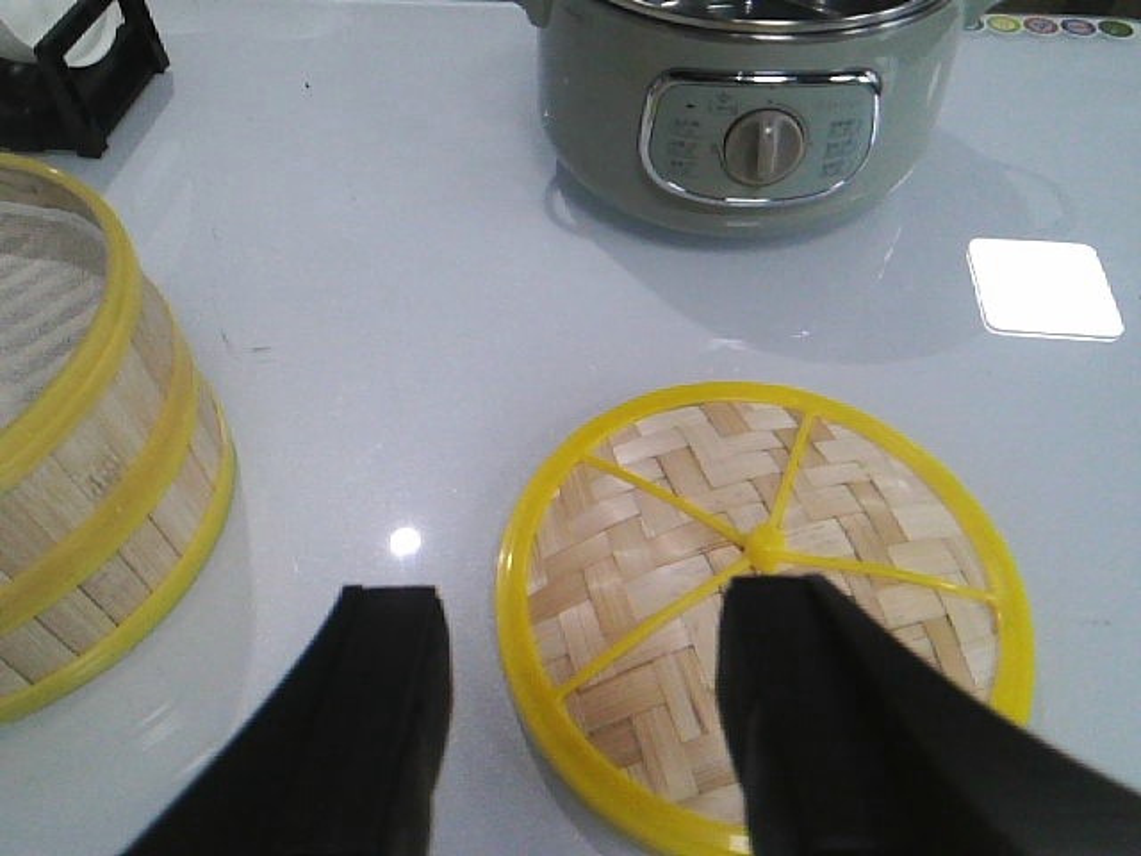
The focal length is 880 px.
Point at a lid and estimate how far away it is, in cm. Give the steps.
Location: (703, 485)
Endpoints: (519, 709), (965, 493)
Apparent size = √((965 − 519)² + (709 − 493)²) = 496 px
Actual size ≈ 21.7 cm
Depth = focal length × actual size ÷ apparent size = 880 × 21.7 ÷ 496 = 38.5 cm
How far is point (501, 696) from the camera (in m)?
0.36
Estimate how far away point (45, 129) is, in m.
0.59
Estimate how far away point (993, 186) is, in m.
0.56
